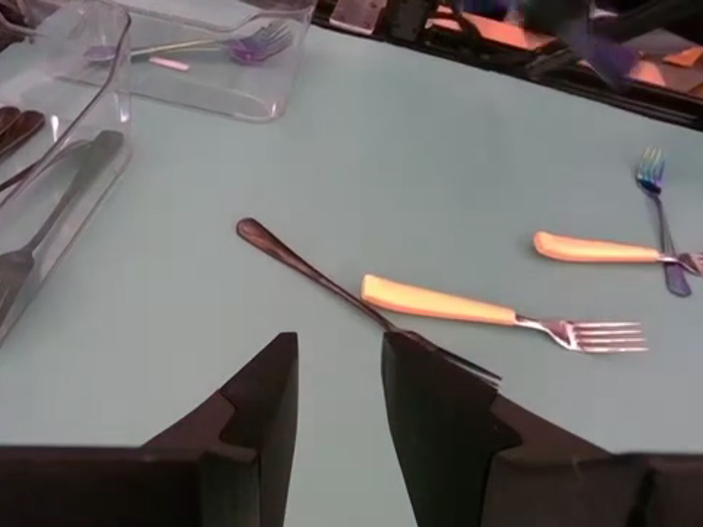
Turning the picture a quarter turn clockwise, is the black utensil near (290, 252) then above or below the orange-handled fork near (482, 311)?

above

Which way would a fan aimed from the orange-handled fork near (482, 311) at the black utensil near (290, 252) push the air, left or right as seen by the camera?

left

